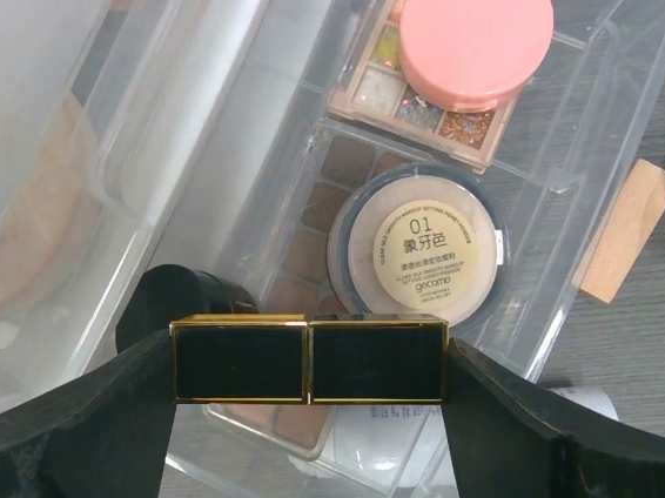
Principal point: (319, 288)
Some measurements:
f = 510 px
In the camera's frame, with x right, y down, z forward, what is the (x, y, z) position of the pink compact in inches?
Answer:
2.2, -3.5, 7.1
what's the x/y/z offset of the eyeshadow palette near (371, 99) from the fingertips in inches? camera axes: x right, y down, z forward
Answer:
1.0, -3.8, 2.3
